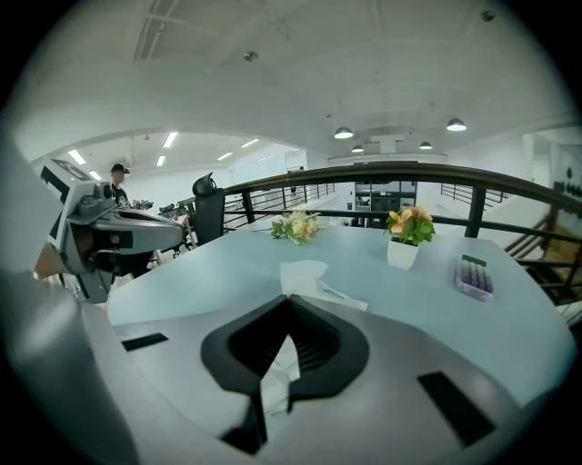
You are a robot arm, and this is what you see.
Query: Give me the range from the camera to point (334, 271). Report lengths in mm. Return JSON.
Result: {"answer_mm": 304}
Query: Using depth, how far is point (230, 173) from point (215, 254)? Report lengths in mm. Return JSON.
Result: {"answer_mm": 6087}
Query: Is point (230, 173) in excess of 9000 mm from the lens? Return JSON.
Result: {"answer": false}
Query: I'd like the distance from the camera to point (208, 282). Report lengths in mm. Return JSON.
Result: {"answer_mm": 307}
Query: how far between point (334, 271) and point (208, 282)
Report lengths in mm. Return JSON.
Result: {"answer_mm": 313}
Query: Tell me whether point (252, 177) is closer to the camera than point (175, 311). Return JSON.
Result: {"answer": false}
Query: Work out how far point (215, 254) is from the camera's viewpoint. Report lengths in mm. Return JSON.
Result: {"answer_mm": 457}
